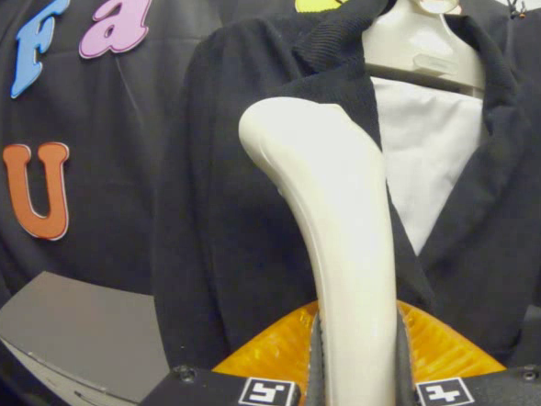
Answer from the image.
deeper object, the surface at (176, 341) vs the surface at (342, 38): The surface at (176, 341).
depth reading for the surface at (472, 62): 0.205 metres.
camera distance difference the surface at (479, 253) vs the surface at (453, 353): 0.125 metres.
the surface at (440, 276) distance from viewpoint: 0.207 metres.
depth of the surface at (307, 58): 0.180 metres.
